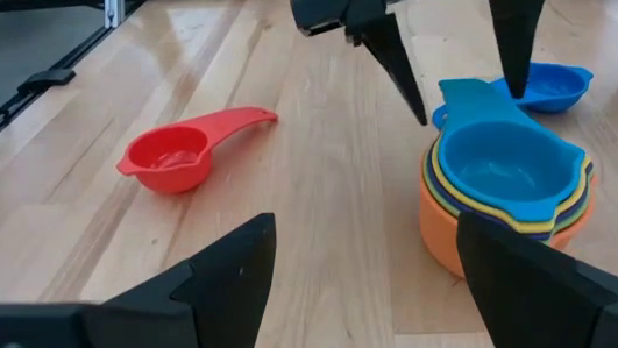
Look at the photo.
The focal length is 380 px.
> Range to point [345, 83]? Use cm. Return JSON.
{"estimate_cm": 37.4}
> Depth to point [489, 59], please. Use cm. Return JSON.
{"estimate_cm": 37.5}
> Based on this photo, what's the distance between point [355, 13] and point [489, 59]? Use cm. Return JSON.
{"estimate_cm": 23.4}
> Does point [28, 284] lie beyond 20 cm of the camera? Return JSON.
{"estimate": true}
